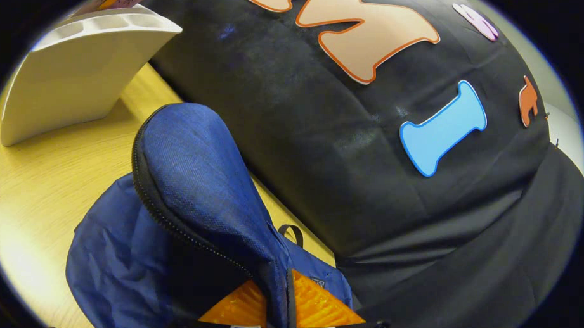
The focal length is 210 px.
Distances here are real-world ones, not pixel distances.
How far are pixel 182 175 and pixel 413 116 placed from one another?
1.471 feet

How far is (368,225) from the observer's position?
0.480m

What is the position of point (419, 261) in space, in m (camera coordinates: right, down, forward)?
(0.442, 0.358, 0.517)

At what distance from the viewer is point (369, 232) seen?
48.7 centimetres

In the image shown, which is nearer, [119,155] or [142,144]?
[142,144]

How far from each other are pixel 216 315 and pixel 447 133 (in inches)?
21.34

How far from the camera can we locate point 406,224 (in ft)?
1.528

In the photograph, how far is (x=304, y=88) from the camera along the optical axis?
0.392 m

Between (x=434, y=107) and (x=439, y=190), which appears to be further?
(x=439, y=190)

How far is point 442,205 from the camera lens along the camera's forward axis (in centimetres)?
43.7

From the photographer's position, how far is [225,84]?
1.346 feet

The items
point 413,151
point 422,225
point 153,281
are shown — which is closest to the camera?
point 153,281

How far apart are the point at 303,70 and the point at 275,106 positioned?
0.105m

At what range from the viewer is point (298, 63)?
1.222 feet

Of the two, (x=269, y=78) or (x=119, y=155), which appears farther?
(x=269, y=78)

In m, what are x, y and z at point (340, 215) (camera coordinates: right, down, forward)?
(0.123, 0.144, 0.482)

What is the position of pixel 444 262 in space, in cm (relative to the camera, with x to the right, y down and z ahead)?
(57.2, 38.7, 50.7)

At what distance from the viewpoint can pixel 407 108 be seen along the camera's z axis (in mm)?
375

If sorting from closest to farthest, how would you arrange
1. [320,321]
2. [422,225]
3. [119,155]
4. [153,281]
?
[320,321]
[153,281]
[119,155]
[422,225]

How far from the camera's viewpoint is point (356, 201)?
1.516ft

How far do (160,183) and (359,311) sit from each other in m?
0.862

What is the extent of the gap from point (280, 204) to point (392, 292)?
59.0 centimetres

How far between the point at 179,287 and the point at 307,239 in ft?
1.273
